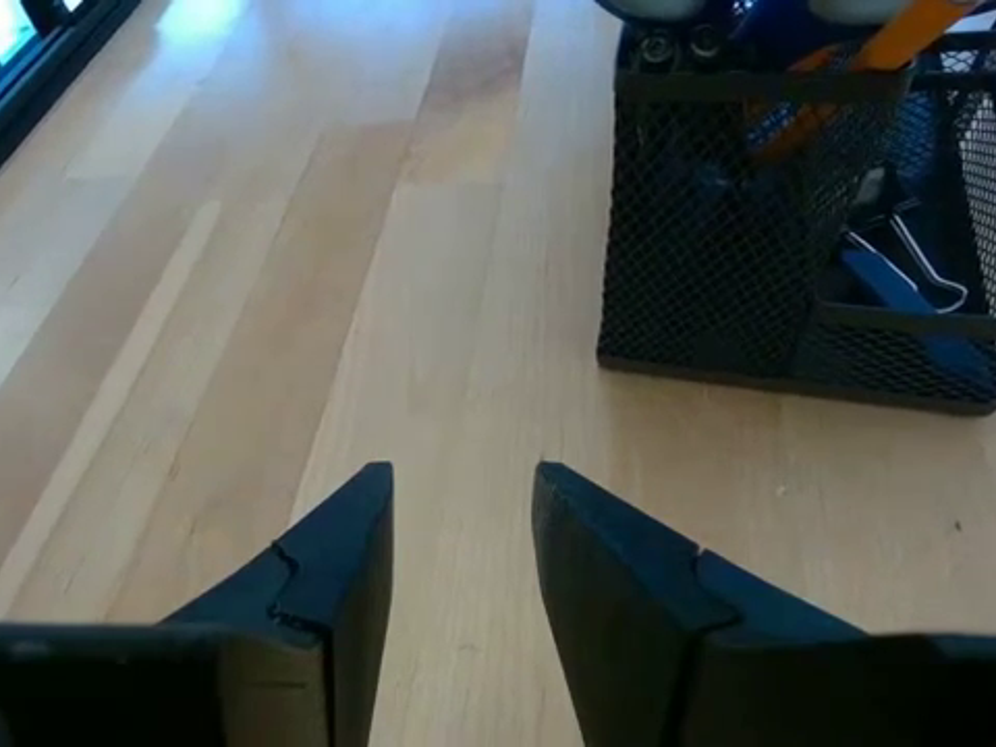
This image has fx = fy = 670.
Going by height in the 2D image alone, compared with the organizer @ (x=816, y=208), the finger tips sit lower.
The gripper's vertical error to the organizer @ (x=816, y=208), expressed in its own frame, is 40 millimeters up.
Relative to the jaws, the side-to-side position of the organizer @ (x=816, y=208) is 85 millimeters right.
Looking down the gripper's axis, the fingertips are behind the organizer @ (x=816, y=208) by 63 millimeters.
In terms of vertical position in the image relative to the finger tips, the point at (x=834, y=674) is further down.
